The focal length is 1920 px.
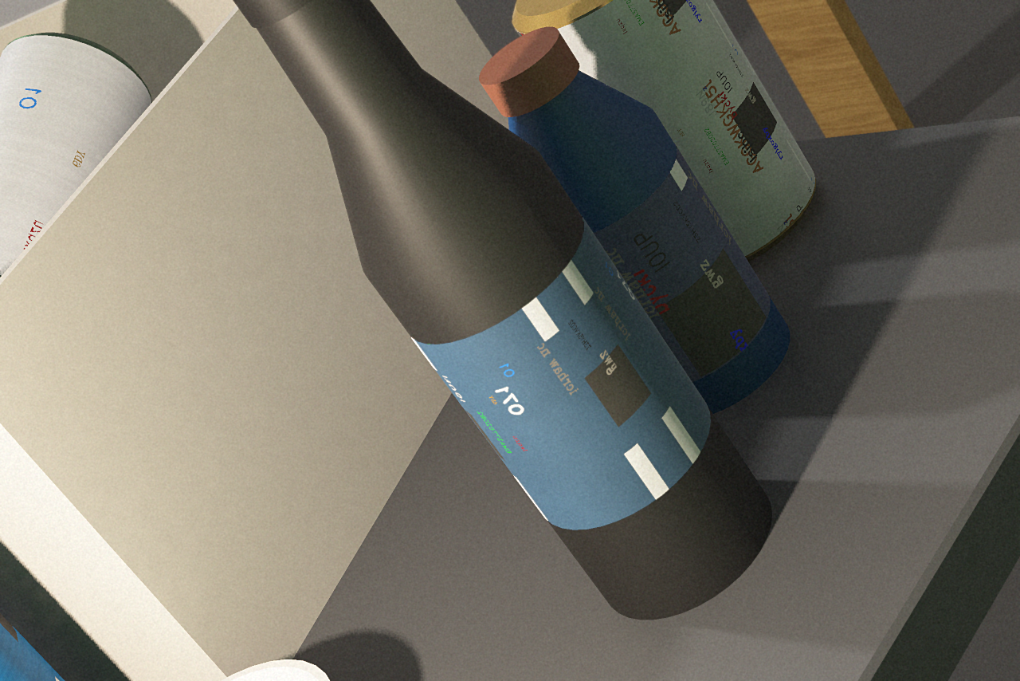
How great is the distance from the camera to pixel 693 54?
0.68 m

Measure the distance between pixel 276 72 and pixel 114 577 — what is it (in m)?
0.20

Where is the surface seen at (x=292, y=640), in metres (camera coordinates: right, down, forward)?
(-0.077, 0.106, 0.680)

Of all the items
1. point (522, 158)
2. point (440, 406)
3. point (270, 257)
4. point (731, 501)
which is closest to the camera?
point (522, 158)

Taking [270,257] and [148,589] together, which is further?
[270,257]

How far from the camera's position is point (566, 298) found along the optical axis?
0.53m

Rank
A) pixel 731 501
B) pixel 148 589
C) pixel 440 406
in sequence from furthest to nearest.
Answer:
pixel 440 406 > pixel 148 589 > pixel 731 501

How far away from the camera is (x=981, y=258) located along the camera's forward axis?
0.64 meters

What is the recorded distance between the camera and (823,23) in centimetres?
251.2

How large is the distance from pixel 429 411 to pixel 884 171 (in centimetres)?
19.8

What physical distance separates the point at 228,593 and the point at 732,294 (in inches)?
7.89

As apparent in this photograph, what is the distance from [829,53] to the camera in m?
2.55

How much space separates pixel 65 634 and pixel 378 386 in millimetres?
148

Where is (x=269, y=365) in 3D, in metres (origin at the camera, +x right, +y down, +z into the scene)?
(-0.087, 0.009, 0.694)

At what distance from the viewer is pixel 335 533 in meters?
0.71

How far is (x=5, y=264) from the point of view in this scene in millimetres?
742

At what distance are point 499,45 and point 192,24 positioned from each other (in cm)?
299.8

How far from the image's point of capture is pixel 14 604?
2.232ft

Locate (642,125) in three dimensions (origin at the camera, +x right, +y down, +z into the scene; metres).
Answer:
(0.043, -0.069, 0.616)

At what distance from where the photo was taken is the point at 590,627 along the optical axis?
59.7 cm

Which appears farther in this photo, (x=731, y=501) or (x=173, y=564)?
(x=173, y=564)

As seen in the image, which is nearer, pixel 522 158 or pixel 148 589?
pixel 522 158

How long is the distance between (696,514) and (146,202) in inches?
8.96
